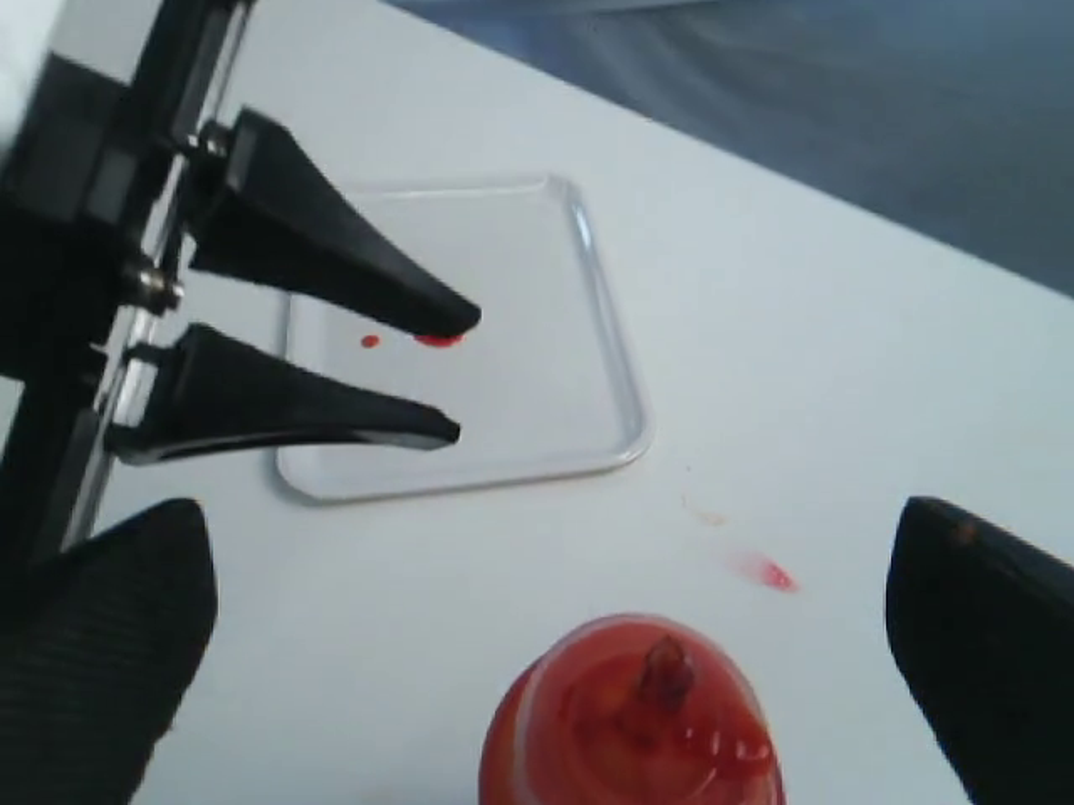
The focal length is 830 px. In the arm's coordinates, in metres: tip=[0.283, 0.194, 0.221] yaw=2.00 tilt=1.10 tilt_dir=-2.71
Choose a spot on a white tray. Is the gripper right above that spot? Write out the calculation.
White tray: at (623, 405)
Spot straight below the gripper: (536, 774)
Gap right in the picture ~ 0.056 m
Gap up in the picture ~ 0.256 m
Picture right, in the arm's axes = (cos(yaw), sin(yaw)) = (cos(2.00), sin(2.00)) = (-0.416, 0.909)
Picture up, in the arm's axes = (-sin(yaw), cos(yaw)) = (-0.909, -0.416)
Move = gap right * picture right + gap up * picture up = 0.056 * (-0.416, 0.909) + 0.256 * (-0.909, -0.416) = (-0.256, -0.056) m
New position = tip + move = (0.283, 0.194) + (-0.256, -0.056) = (0.027, 0.138) m
Distance to move = sqrt((-0.256)**2 + (-0.056)**2) = 0.262 m
Lined up (within 0.02 m)? 0.262 >= 0.02, so no
